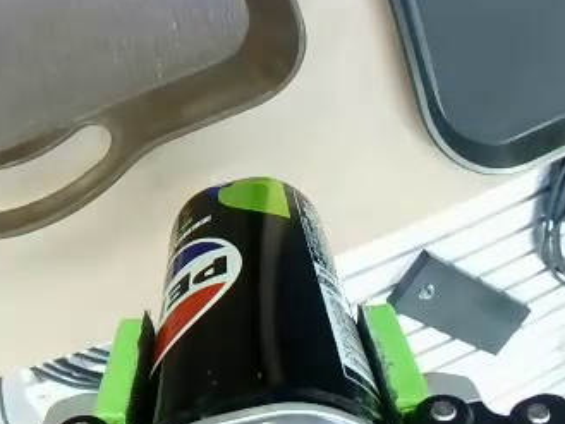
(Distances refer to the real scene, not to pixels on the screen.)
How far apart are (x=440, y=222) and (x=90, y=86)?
1.164ft

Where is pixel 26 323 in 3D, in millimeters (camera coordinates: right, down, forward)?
(-143, 66, 329)

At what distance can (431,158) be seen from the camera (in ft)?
1.095

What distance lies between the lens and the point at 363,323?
0.138 metres

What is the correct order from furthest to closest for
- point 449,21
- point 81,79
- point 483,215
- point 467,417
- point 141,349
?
point 483,215, point 449,21, point 81,79, point 141,349, point 467,417

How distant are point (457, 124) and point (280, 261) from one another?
21.4 centimetres

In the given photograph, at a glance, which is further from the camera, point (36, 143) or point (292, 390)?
point (36, 143)

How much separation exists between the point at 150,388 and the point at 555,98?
298mm

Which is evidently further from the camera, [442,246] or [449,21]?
[442,246]

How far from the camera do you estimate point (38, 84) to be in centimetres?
27.1

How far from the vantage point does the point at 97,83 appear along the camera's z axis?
27.7cm

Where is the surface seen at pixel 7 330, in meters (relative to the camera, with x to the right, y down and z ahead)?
(-0.155, 0.070, 0.329)

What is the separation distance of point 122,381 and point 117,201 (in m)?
0.197

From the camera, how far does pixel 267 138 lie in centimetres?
30.8

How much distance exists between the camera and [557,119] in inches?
13.47

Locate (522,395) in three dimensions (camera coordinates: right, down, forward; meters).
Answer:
(0.281, 0.217, 0.673)

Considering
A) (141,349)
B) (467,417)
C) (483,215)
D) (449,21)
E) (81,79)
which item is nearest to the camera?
(467,417)

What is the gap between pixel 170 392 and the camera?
113 millimetres

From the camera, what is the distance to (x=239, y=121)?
0.986ft

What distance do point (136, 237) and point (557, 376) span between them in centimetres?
56.8

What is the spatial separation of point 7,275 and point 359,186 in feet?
0.643

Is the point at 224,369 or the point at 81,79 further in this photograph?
the point at 81,79

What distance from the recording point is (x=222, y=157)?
12.13 inches
